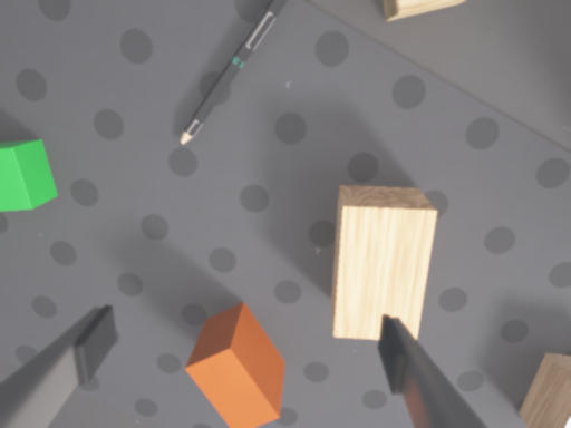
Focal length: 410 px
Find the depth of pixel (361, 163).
roughly 0.239 m
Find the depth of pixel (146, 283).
roughly 0.277 m
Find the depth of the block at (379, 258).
roughly 0.216 m
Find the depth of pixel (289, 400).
roughly 0.303 m
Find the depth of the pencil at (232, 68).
roughly 0.220 m
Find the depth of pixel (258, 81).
roughly 0.228 m
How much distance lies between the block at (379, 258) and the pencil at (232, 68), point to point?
roughly 0.127 m
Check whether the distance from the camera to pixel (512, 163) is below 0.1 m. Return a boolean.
false
